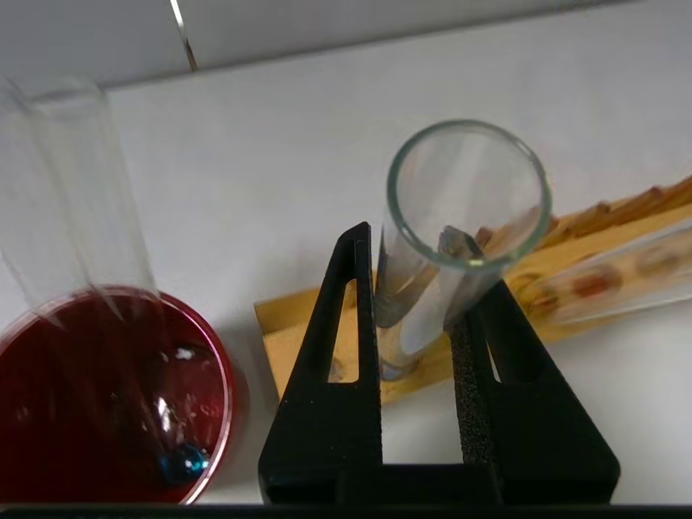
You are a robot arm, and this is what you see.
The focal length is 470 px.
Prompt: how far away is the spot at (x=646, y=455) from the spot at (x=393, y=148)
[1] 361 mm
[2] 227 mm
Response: 2

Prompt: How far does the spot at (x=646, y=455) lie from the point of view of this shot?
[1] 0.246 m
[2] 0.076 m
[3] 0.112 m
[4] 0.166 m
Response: 1

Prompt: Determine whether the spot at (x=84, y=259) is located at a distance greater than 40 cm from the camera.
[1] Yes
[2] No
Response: 2

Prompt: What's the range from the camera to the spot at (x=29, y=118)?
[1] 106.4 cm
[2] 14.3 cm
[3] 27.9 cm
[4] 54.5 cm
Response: 3

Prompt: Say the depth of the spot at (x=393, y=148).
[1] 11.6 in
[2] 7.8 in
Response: 1

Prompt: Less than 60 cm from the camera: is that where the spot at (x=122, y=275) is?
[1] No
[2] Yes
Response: 2

